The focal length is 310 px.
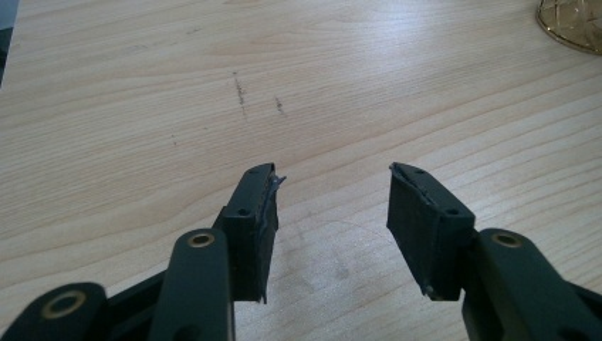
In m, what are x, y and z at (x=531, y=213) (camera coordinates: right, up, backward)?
(0.108, -0.020, -0.143)

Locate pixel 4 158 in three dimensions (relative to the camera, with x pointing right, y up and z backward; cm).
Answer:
(-16.8, 0.7, -17.4)

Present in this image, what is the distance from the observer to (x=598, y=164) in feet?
0.506

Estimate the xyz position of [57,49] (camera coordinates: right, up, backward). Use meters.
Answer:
(-0.175, 0.088, -0.220)

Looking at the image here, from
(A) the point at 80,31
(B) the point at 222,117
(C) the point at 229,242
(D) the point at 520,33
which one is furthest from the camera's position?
(A) the point at 80,31

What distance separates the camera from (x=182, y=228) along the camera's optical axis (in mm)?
148

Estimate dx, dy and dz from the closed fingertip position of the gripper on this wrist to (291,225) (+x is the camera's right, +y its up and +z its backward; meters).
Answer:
(-0.014, -0.024, -0.034)

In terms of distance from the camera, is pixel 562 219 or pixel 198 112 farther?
pixel 198 112

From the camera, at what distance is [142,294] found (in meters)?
0.064

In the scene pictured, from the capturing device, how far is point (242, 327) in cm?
12.5

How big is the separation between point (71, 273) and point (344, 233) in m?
0.126

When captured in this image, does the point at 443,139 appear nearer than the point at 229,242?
No

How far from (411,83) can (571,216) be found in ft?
0.346

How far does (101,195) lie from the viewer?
159 mm

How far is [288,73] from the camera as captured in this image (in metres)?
0.197

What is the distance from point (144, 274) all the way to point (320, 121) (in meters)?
0.117

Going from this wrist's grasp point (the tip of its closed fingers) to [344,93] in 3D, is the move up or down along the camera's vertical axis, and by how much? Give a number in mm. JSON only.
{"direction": "up", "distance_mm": 49}

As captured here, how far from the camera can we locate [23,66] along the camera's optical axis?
0.212 m

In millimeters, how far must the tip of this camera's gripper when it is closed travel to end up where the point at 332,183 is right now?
45

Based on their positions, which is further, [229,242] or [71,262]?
[71,262]

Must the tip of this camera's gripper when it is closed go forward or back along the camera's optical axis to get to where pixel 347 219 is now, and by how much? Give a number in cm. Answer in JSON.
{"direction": "forward", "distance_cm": 3.4}

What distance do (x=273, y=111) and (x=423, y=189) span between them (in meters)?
0.118

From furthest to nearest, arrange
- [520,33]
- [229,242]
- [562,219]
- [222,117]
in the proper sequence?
[520,33] > [222,117] > [562,219] > [229,242]

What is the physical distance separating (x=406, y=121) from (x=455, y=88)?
0.041 m

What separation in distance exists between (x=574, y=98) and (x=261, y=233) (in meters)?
0.201

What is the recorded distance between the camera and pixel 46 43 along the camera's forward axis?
8.80 inches

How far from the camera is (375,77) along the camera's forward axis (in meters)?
0.191
